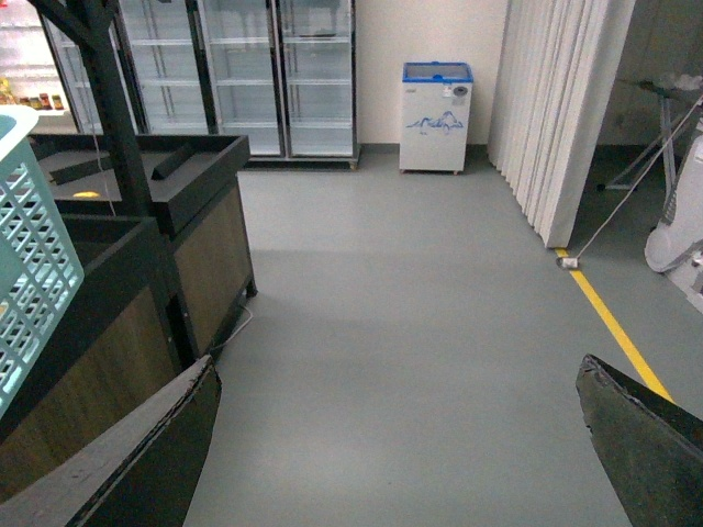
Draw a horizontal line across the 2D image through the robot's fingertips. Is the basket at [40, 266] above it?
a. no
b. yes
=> b
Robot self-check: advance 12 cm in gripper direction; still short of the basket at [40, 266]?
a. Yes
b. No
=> a
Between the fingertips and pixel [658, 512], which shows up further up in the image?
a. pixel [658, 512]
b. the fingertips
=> b
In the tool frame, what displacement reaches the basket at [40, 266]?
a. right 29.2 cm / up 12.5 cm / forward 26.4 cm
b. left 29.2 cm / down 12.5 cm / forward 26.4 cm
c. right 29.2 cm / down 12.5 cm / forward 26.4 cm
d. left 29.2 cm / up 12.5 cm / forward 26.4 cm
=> b
